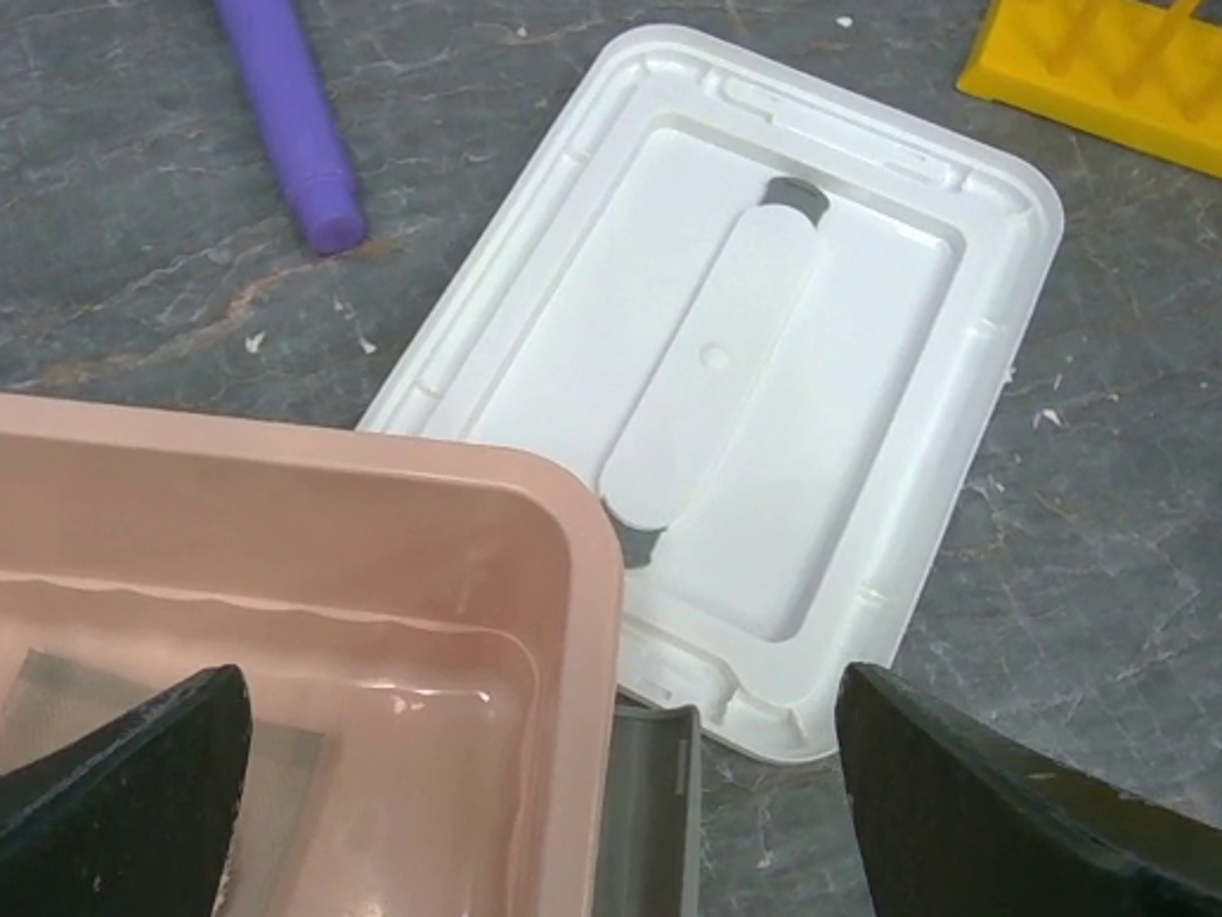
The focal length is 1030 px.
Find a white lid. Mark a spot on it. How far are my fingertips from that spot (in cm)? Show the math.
Where the fingertips would meet: pixel (541, 691), depth ≈ 14.9 cm
White lid: pixel (724, 324), depth ≈ 43.1 cm
Ahead = object depth − fingertip depth = 43.1 − 14.9 = 28.2 cm
Right of the fingertips ≈ 7.3 cm
Down from the fingertips ≈ -11.9 cm
Distance = √(ahead² + right² + down²) = √(28.2² + 7.3² + (-11.9)²) = 31.5 cm
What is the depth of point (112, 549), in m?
0.31
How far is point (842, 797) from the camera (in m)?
0.37
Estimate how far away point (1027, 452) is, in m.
0.42
